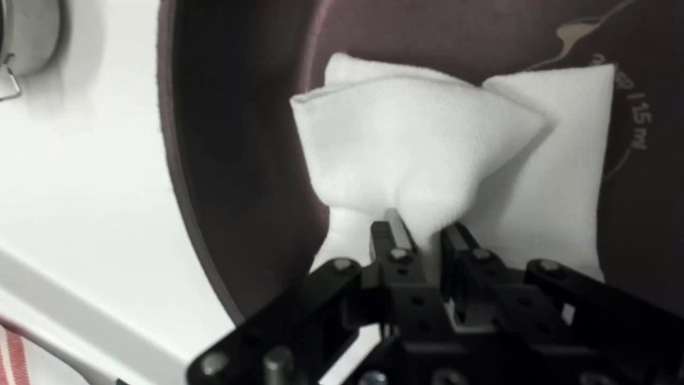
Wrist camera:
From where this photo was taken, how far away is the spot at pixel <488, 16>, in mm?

163 millimetres

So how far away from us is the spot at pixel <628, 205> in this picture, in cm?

16.6 centimetres

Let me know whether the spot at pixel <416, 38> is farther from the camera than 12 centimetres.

yes

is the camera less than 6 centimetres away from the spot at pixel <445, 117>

no

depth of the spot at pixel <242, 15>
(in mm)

154 millimetres

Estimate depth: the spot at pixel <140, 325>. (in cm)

28.7 centimetres

